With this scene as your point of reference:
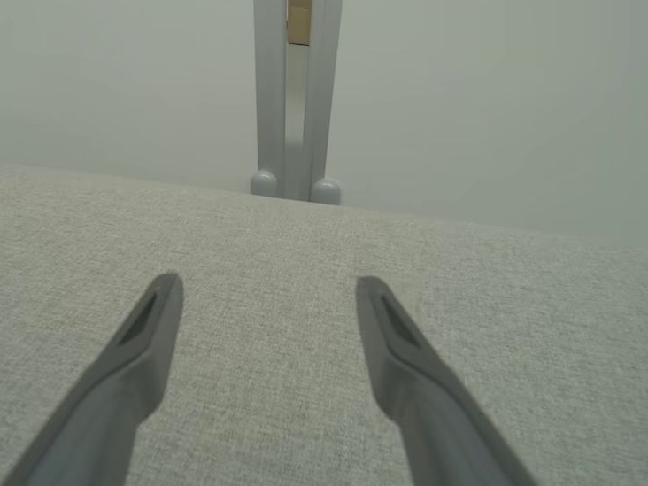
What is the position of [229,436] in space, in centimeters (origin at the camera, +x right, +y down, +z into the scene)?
(-3.4, 7.0, 15.3)

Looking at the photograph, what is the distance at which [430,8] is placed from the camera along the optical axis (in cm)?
48.1

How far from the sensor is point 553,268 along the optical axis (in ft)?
0.89

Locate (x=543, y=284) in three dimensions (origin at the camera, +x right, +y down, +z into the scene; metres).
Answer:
(0.117, 0.023, 0.256)

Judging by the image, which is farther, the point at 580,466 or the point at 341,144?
the point at 341,144

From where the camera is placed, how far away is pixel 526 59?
50.3 cm

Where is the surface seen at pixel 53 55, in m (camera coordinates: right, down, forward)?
(-0.368, -0.259, 0.544)

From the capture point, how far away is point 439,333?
210 mm

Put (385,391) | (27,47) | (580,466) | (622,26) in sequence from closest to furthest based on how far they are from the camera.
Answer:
(385,391), (580,466), (622,26), (27,47)

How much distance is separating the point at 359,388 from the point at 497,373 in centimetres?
6.0

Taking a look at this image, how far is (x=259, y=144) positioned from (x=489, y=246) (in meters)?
0.39

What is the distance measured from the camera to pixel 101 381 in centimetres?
7.0

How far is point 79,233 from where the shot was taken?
0.25 m

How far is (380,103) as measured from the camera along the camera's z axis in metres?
0.55

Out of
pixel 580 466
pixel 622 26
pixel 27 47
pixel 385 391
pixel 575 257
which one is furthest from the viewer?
pixel 27 47

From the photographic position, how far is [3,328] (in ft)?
0.58

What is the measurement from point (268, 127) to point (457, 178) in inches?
9.92

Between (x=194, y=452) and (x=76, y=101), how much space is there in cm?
60.2

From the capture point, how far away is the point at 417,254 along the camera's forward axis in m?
0.27

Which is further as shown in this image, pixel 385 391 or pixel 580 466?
pixel 580 466

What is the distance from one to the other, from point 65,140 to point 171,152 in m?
0.17

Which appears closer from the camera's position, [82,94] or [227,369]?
[227,369]

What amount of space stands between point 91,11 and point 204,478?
0.58 m
